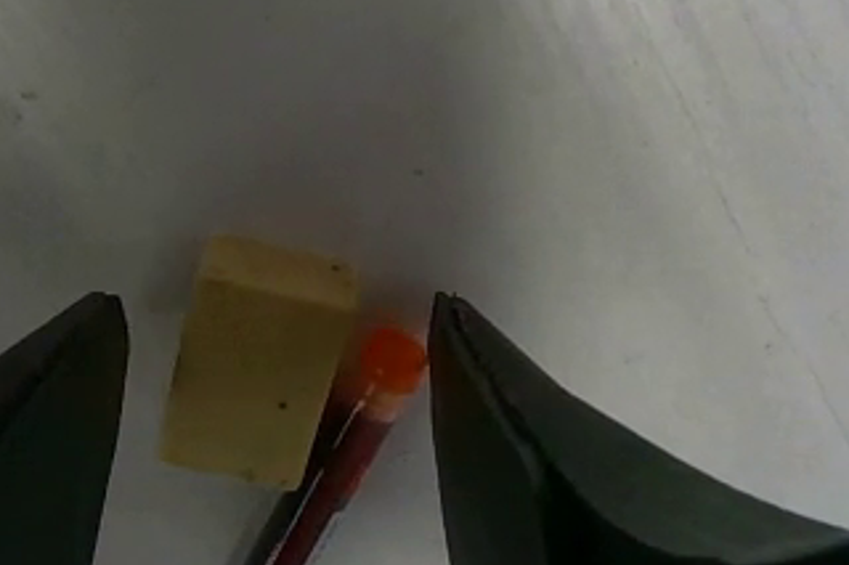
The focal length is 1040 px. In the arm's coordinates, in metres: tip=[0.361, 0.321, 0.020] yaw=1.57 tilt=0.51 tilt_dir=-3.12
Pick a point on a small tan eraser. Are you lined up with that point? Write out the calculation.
Small tan eraser: at (269, 324)
Spot straight below the gripper: (275, 316)
Error right in the image ≈ 0.000 m
Error up in the image ≈ 0.004 m
Image right, in the arm's axes = (cos(yaw), sin(yaw)) = (cos(1.57), sin(1.57)) = (0.001, 1.000)
Image up, in the arm's axes = (-sin(yaw), cos(yaw)) = (-1.000, 0.001)
Move = error right * image right + error up * image up = 0.000 * (0.001, 1.000) + 0.004 * (-1.000, 0.001) = (-0.004, 0.000) m
Goal = tip + move = (0.361, 0.321) + (-0.004, 0.000) = (0.357, 0.321) m
Distance to move = sqrt((-0.004)^2 + 0.000^2) = 0.004 m
Lined up (within 0.02 m)? 0.004 < 0.02, so yes
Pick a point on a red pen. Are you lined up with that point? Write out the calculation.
Red pen: at (367, 396)
Spot straight below the gripper: (275, 316)
Error right in the image ≈ 0.013 m
Error up in the image ≈ -0.012 m
Image right, in the arm's axes = (cos(yaw), sin(yaw)) = (cos(1.57), sin(1.57)) = (0.001, 1.000)
Image up, in the arm's axes = (-sin(yaw), cos(yaw)) = (-1.000, 0.001)
Move = error right * image right + error up * image up = 0.013 * (0.001, 1.000) + (-0.012) * (-1.000, 0.001) = (0.012, 0.013) m
Goal = tip + move = (0.361, 0.321) + (0.012, 0.013) = (0.373, 0.334) m
Distance to move = sqrt(0.012^2 + 0.013^2) = 0.018 m
Lined up (within 0.02 m)? 0.018 < 0.02, so yes
